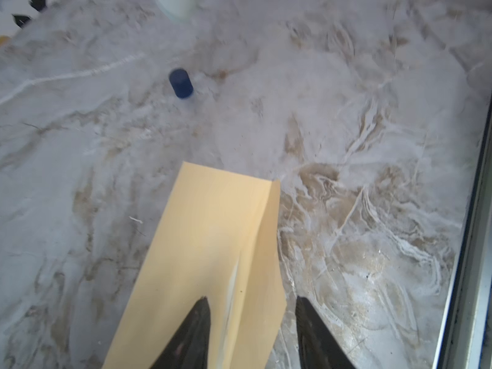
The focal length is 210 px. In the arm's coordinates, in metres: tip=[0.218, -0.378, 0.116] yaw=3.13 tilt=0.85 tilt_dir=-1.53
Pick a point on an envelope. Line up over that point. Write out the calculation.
Envelope: pixel (212, 243)
Where the gripper would land: (260, 298)
Gap right in the picture ≈ -0.048 m
Gap up in the picture ≈ 0.049 m
Picture right, in the arm's axes = (cos(yaw), sin(yaw)) = (cos(3.13), sin(3.13)) = (-1.000, 0.012)
Picture up, in the arm's axes = (-sin(yaw), cos(yaw)) = (-0.012, -1.000)
Move = gap right × picture right + gap up × picture up = -0.048 × (-1.000, 0.012) + 0.049 × (-0.012, -1.000) = (0.047, -0.050) m
Goal = tip + move = (0.218, -0.378) + (0.047, -0.050) = (0.265, -0.428) m
Distance to move = √(0.047² + (-0.050)²) = 0.069 m
Lined up before the move (within 0.02 m)? 0.069 ≥ 0.02, so no
